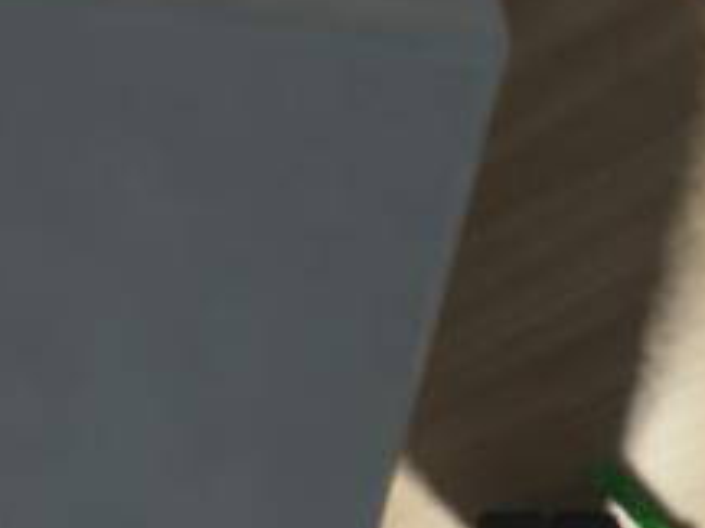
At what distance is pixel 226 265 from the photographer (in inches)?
1.92

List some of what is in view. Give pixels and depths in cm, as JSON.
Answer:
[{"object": "bolt", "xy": [647, 516], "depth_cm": 11.6}]

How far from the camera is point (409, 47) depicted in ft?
0.134

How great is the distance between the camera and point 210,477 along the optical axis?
0.060 metres

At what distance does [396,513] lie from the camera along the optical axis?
12.2 cm

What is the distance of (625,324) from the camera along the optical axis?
10.0cm
